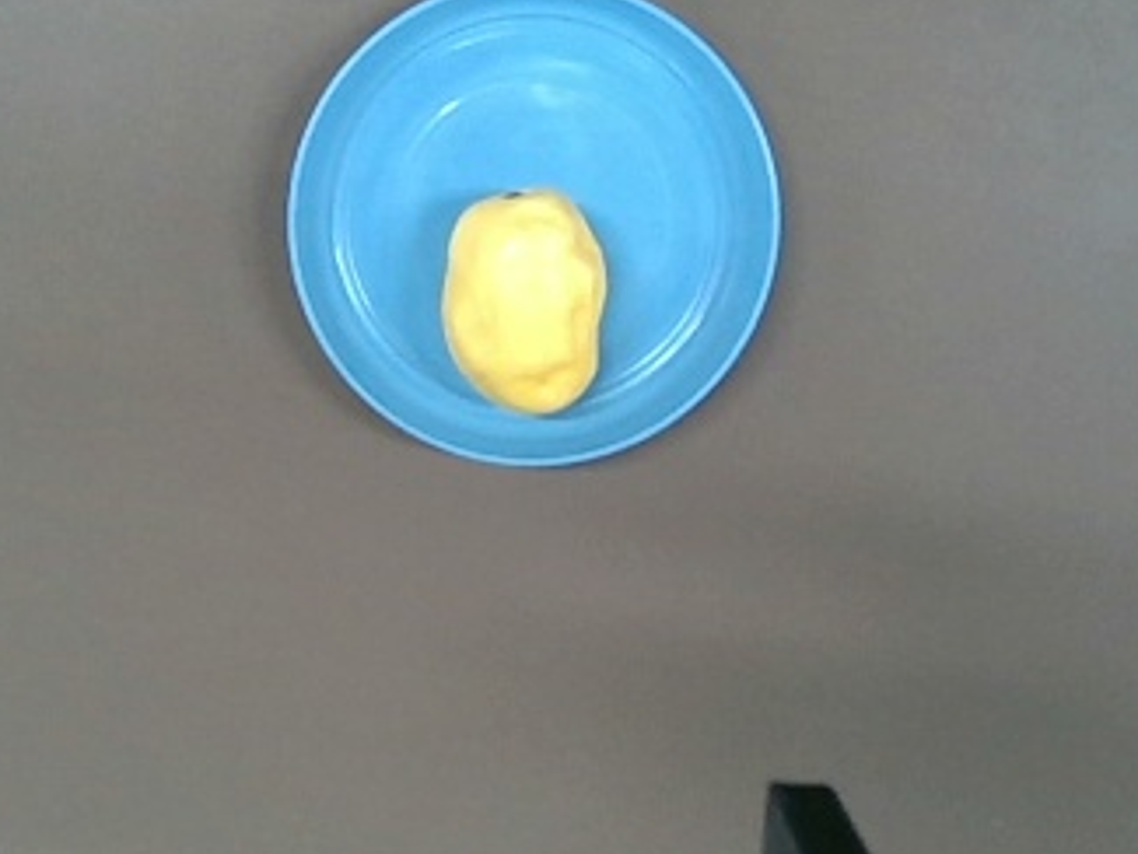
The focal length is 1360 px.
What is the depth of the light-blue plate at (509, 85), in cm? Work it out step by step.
Physical size ≈ 19.9 cm
Opposite edges: (288, 220), (779, 220)
Size in pixels = 779 − 288 = 491 px
Depth = focal length × physical size ÷ size in pixels = 1360 × 19.9 ÷ 491 = 55.1 cm
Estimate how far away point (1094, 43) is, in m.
0.560
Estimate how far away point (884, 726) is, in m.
0.603
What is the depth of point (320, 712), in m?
0.604
